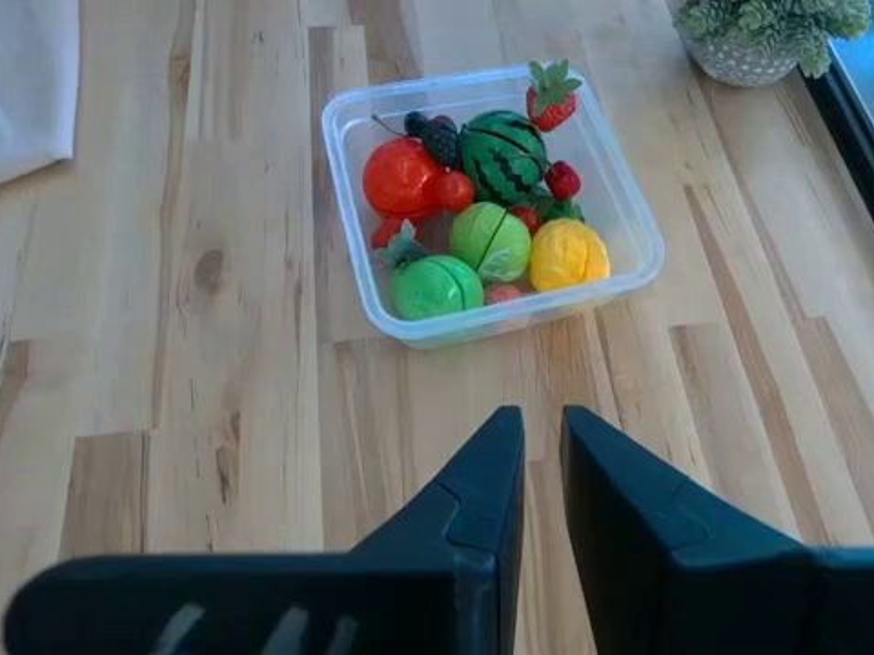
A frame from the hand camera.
The breadth of the produce is about 5 centimeters.
From the lens, the produce is about 38 centimeters away.
